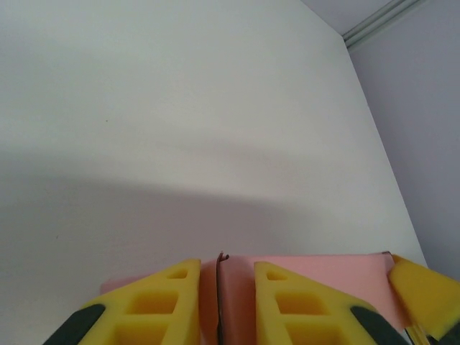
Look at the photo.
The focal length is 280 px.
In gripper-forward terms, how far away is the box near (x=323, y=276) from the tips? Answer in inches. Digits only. 1.0
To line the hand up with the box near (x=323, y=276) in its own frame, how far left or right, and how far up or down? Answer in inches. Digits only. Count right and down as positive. (1.6, 1.0)
